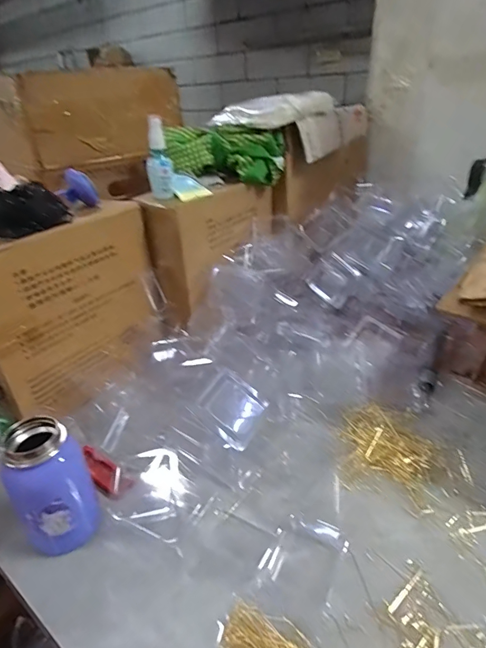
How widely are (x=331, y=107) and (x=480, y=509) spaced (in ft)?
2.43

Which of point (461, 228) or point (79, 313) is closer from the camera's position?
point (79, 313)

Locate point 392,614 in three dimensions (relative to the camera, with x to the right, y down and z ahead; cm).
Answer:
(13.7, 26.4, 36.6)

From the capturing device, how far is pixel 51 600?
0.40m

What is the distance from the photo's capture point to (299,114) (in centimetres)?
74.0

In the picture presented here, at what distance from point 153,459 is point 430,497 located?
0.33 m

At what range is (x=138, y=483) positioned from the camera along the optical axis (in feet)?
1.57

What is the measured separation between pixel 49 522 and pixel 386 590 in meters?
0.33

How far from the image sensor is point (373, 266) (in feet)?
2.44

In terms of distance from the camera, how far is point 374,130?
97.8 centimetres

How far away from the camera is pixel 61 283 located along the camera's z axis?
0.56 metres

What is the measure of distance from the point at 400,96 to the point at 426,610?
97.5 centimetres

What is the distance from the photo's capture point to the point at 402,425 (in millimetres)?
531

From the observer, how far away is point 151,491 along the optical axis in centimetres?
47.1

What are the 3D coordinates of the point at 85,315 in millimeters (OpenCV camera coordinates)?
(-239, -13, 610)

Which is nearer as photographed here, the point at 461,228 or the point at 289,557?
the point at 289,557

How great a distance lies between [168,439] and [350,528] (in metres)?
0.25

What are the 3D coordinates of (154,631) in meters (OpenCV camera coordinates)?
(-0.081, 0.282, 0.368)

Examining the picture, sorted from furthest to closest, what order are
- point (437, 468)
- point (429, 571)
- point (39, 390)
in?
point (39, 390) > point (437, 468) > point (429, 571)

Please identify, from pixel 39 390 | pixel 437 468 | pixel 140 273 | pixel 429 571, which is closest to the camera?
pixel 429 571

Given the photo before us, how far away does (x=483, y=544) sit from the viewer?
42.1 centimetres

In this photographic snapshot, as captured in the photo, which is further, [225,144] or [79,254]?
[225,144]

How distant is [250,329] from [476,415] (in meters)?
0.35
